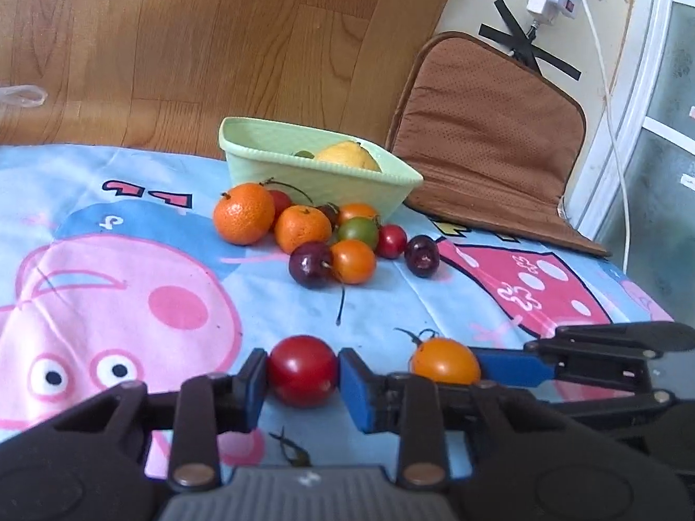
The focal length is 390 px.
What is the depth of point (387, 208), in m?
0.313
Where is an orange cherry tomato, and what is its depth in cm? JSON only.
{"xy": [446, 360], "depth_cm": 15.9}
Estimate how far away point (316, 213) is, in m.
0.251
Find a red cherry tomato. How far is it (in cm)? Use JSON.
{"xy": [301, 370], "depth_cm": 14.1}
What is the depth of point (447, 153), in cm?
49.2
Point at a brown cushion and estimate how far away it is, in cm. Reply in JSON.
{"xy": [487, 138], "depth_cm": 49.2}
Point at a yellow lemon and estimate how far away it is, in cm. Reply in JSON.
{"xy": [348, 154], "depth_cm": 30.1}
